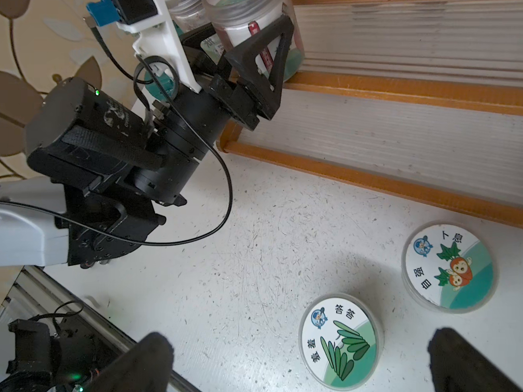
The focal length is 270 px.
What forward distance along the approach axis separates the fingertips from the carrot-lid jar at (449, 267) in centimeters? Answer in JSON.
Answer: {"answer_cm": 14.0}
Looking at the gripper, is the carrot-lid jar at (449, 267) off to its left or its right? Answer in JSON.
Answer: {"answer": "right"}
